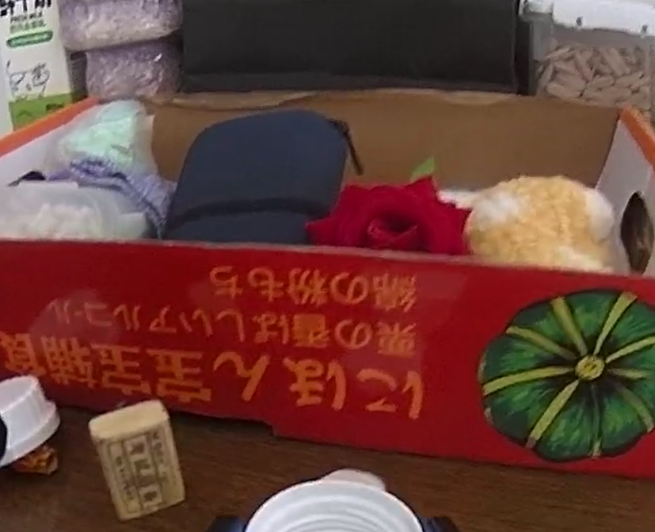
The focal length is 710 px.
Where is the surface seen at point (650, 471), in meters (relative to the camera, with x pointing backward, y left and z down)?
(-0.199, -0.102, 0.062)

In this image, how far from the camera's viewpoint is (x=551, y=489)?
0.202 meters

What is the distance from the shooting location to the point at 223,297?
20.8 centimetres

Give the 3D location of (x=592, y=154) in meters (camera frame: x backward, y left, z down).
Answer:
(-0.383, -0.150, -0.067)

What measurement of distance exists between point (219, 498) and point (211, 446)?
0.98 inches

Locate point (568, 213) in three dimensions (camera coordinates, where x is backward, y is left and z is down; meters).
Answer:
(-0.249, -0.088, -0.021)

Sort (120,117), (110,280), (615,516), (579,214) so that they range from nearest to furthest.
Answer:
(615,516), (110,280), (579,214), (120,117)

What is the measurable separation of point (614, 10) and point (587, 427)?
32.6 centimetres

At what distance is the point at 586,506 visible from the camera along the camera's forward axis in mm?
194

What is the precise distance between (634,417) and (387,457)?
79mm

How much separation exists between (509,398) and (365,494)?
74 mm

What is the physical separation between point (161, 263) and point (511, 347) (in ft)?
0.343

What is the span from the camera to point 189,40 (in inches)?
21.34

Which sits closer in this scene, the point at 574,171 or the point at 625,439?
the point at 625,439

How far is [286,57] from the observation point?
522 millimetres

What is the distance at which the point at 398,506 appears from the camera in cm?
13.7

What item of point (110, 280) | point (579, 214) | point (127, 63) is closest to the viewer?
point (110, 280)

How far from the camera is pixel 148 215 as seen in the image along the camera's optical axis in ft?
0.952

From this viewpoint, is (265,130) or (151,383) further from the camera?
(265,130)

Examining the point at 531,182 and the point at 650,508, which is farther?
the point at 531,182

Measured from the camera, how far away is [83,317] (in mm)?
226

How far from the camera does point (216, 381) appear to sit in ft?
0.736

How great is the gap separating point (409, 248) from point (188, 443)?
98 mm
